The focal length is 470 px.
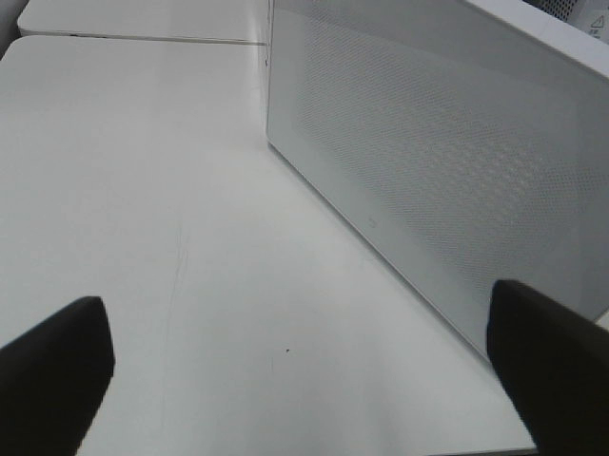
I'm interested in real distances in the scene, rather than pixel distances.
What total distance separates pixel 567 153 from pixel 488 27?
78 millimetres

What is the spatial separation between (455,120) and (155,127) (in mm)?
365

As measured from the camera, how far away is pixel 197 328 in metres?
0.382

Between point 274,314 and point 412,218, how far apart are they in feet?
0.456

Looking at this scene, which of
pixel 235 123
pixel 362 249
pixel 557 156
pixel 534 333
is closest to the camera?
pixel 534 333

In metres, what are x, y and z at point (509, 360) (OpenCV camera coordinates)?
(0.049, 0.036, 0.112)

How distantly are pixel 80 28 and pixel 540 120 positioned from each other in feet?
2.135

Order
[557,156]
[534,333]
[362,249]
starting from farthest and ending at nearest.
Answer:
[362,249], [557,156], [534,333]

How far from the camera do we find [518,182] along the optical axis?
0.910ft

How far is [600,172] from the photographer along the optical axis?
234mm

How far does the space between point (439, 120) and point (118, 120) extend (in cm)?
39.2

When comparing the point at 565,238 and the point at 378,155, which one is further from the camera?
the point at 378,155

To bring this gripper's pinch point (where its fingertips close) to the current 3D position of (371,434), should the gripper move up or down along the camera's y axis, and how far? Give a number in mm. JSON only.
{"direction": "down", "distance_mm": 129}

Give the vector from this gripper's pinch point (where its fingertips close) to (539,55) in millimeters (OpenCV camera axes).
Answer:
(117, -107, 115)

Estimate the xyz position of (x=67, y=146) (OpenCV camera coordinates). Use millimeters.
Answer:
(-257, -66, 516)

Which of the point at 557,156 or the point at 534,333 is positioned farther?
the point at 557,156

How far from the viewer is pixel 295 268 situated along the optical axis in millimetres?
424

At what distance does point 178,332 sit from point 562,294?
0.277 metres

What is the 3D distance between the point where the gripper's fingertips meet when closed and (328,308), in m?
0.284

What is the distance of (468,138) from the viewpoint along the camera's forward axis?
0.293 m

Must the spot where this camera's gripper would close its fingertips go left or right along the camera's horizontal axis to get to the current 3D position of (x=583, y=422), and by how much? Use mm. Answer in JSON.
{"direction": "right", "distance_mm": 51}

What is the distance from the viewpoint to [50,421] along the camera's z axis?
0.094 metres

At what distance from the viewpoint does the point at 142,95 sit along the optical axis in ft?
1.915

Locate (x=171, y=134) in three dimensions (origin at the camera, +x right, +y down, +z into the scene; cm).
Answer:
(-15.0, -8.3, 53.8)

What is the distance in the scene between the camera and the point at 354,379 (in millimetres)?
360

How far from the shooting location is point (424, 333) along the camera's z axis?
1.272 ft

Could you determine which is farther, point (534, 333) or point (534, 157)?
point (534, 157)
